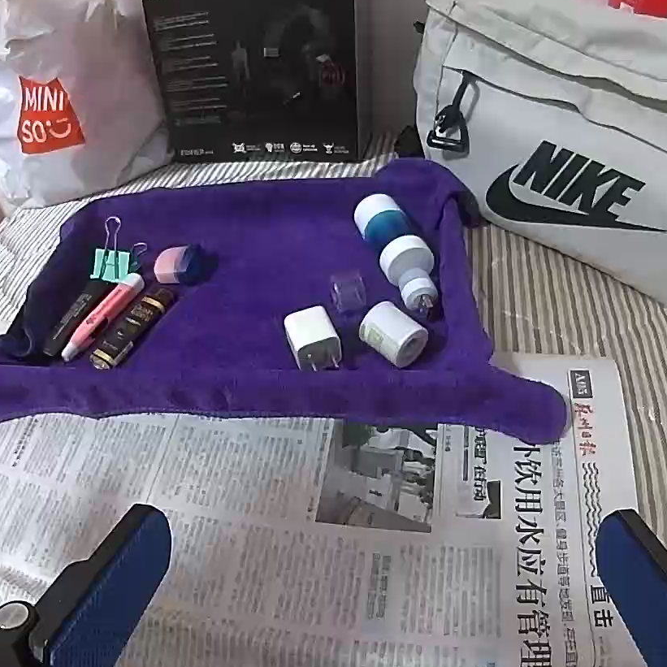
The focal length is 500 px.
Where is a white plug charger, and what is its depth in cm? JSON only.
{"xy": [308, 336], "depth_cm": 29.3}
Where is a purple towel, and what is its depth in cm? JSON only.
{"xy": [229, 383], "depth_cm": 26.7}
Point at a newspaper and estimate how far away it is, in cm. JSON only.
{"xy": [374, 626], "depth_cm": 21.1}
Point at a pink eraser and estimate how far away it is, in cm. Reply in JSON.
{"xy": [176, 263], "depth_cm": 35.0}
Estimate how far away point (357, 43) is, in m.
0.383
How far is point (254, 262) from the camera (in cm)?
37.4
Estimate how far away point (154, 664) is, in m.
0.192
